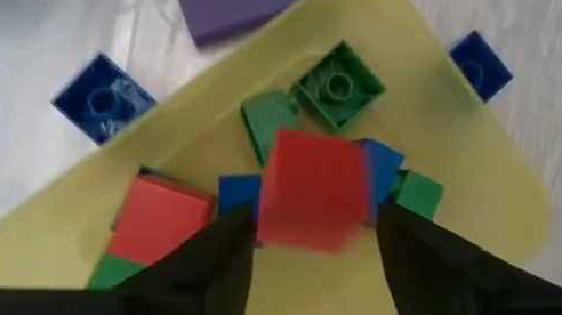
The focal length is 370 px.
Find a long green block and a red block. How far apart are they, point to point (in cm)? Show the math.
Long green block: at (417, 192), depth ≈ 16.8 cm
Red block: at (312, 208), depth ≈ 10.1 cm
Gap in the image plane ≈ 5.5 cm
Depth gap = 16.8 - 10.1 = 6.7 cm
Straight-line distance = √(gap in the image plane² + depth gap²) = √(5.5² + 6.7²) = 8.7 cm
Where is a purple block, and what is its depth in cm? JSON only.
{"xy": [231, 5], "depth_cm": 18.1}
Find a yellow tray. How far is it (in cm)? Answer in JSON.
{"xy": [320, 313], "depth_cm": 19.6}
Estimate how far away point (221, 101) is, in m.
0.190
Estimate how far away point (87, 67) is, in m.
0.162
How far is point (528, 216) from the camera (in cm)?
21.3
